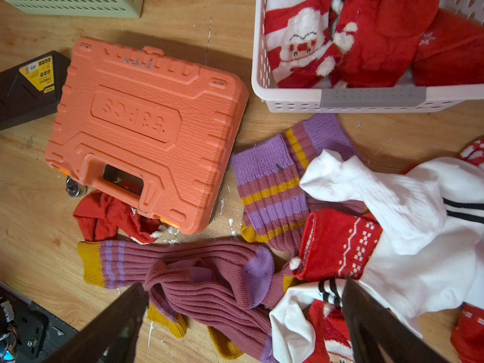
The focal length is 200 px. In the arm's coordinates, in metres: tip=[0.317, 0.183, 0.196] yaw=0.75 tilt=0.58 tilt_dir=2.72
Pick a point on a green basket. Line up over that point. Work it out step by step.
Green basket: pixel (110, 11)
Spot straight below the gripper: (278, 230)
Gap right in the image: about -0.267 m
Gap up in the image: about 0.313 m
Image right, in the arm's axes = (cos(yaw), sin(yaw)) = (cos(0.75), sin(0.75)) = (0.732, 0.682)
Image up, in the arm's axes = (-sin(yaw), cos(yaw)) = (-0.682, 0.732)
Move = gap right * image right + gap up * image up = -0.267 * (0.732, 0.682) + 0.313 * (-0.682, 0.732) = (-0.409, 0.047) m
Target = tip + move = (0.317, 0.183) + (-0.409, 0.047) = (-0.092, 0.230) m
Distance to move = sqrt((-0.409)^2 + 0.047^2) = 0.412 m
Lined up to begin with (within 0.02 m)? 0.412 >= 0.02, so no
